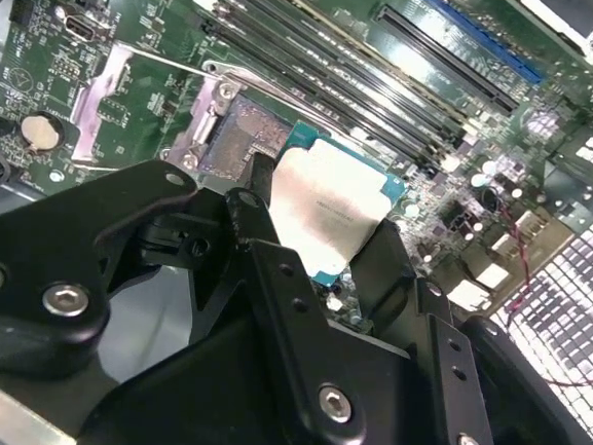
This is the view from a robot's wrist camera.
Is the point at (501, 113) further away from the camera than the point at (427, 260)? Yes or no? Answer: No
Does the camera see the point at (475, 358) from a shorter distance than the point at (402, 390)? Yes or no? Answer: No
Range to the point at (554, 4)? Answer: Depth: 0.140m.
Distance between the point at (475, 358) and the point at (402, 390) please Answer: Roughly 0.038m in a straight line.
